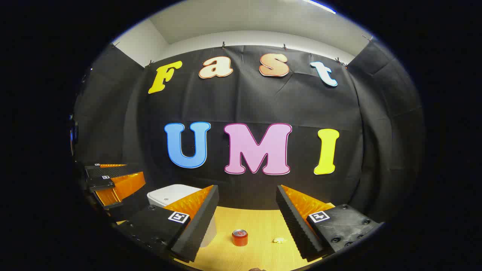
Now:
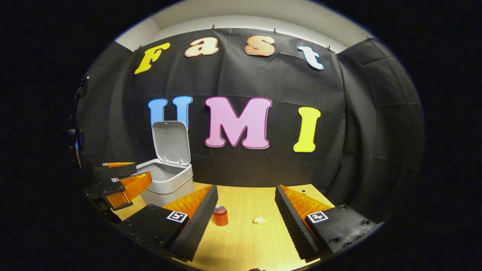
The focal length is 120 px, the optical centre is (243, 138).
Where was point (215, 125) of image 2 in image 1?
[235, 153]
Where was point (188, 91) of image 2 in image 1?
[206, 116]
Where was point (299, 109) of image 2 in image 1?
[319, 131]
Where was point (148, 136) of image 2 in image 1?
[166, 161]
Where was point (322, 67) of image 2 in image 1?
[336, 83]
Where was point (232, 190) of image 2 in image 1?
[251, 215]
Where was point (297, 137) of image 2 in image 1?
[317, 160]
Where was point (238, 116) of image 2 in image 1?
[258, 143]
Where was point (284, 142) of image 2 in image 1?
[304, 166]
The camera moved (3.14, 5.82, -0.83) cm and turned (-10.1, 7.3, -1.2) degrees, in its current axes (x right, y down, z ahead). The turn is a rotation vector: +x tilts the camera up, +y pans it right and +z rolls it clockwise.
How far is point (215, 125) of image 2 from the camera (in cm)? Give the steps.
Same point in image 1: (235, 153)
Lens distortion: small
Without the rotation = (235, 153) rotated by (10.1, -7.3, 1.2) degrees = (219, 131)
Parallax in y = 131 - 125 = 6 px, too small to triangulate
Depth by eye ~ 72.4 cm
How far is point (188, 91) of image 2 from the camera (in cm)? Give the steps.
Same point in image 1: (206, 116)
Lens distortion: too large to triangulate
Depth by eye ~ 67.6 cm
